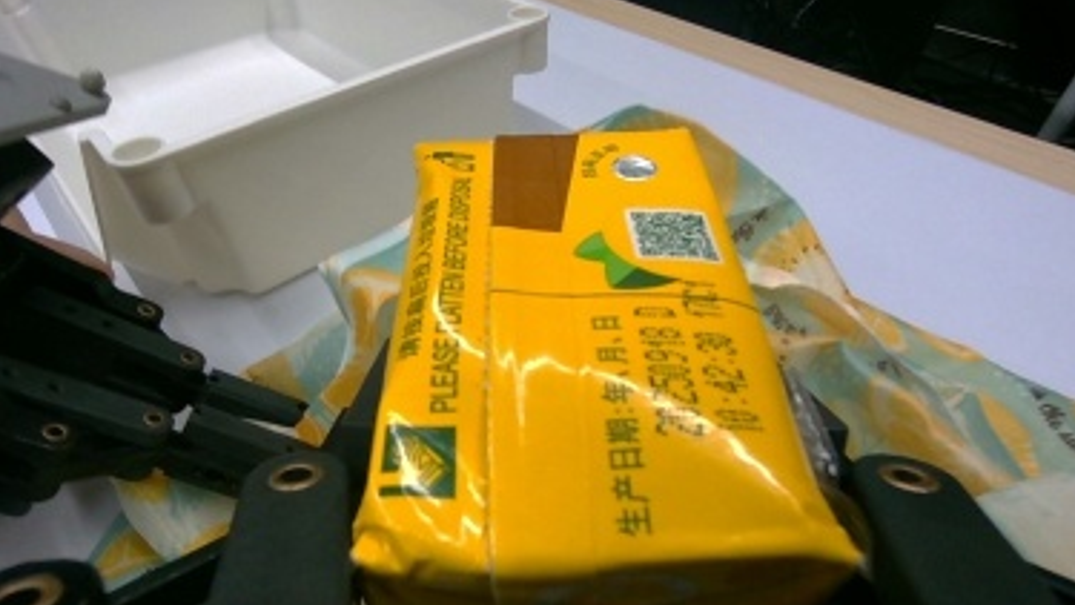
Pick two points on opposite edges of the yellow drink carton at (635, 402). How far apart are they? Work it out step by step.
Real span ≈ 4.9 cm
Edges: (379, 402), (789, 402)
Span in pixels = 789 − 379 = 410 px
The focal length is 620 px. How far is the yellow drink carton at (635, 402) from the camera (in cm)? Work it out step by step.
Distance = focal length × real span ÷ span in pixels = 620 × 4.9 ÷ 410 = 7.4 cm
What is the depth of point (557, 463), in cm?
6.9
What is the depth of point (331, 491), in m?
0.07
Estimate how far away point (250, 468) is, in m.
0.17
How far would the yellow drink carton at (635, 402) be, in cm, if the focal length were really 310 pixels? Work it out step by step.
Distance = focal length × real span ÷ span in pixels = 310 × 4.9 ÷ 410 = 3.7 cm
